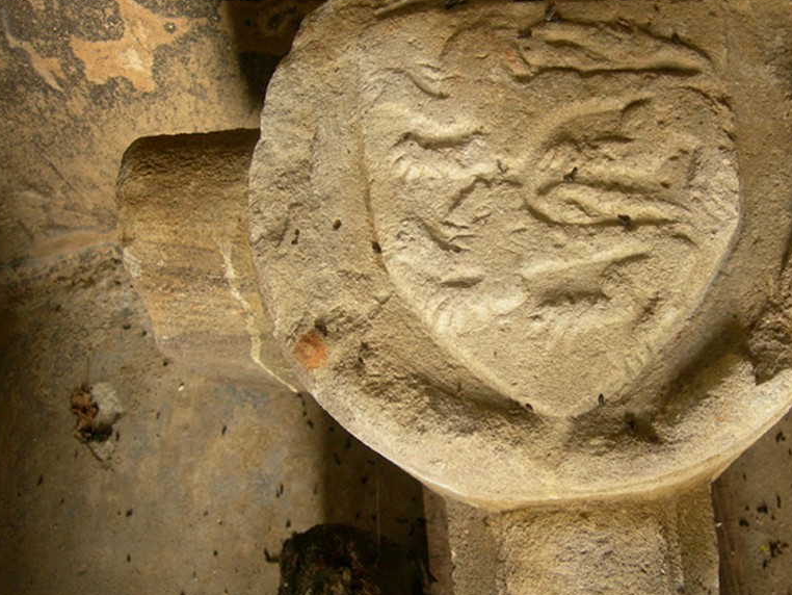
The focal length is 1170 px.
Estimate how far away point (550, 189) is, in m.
0.875
